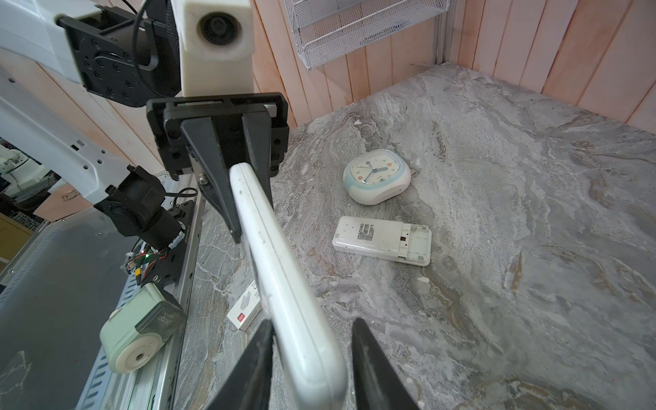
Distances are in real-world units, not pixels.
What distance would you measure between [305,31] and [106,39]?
1.534 feet

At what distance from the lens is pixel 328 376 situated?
6.5cm

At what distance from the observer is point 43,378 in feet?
1.141

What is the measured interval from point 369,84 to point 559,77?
0.403m

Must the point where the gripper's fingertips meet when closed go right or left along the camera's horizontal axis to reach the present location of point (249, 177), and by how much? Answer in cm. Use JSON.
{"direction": "left", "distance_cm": 3.6}

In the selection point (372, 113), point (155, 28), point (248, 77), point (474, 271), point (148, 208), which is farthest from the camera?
point (372, 113)

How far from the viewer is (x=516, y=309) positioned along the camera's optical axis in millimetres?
234

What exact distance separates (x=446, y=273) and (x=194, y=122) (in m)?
0.300

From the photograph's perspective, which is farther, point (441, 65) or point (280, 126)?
point (441, 65)

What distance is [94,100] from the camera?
0.561 meters

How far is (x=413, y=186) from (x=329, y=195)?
14.4 cm

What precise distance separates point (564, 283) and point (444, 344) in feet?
0.451

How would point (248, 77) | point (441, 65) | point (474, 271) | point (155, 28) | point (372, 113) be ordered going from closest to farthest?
point (248, 77)
point (155, 28)
point (474, 271)
point (372, 113)
point (441, 65)

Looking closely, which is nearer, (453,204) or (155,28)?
(155,28)

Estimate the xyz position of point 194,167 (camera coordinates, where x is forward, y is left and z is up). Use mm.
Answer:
(175, 89, 23)

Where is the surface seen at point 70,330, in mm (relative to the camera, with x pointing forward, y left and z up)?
(395, 415, -211)

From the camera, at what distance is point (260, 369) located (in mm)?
69

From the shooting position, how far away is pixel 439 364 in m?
0.224

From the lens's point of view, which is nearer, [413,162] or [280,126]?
[280,126]

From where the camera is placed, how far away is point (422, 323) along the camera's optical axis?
25.0 cm

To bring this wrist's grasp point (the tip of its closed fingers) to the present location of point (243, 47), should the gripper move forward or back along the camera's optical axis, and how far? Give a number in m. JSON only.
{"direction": "forward", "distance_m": 0.032}

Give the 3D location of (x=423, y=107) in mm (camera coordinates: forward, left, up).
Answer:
(518, -252, 198)

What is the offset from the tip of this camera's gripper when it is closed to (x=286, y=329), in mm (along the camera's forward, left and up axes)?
(-22, 7, 12)

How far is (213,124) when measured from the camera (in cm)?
15.6

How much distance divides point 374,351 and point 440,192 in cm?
34.0

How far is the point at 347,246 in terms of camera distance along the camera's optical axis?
0.326m

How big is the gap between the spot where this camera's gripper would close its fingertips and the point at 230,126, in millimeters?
139
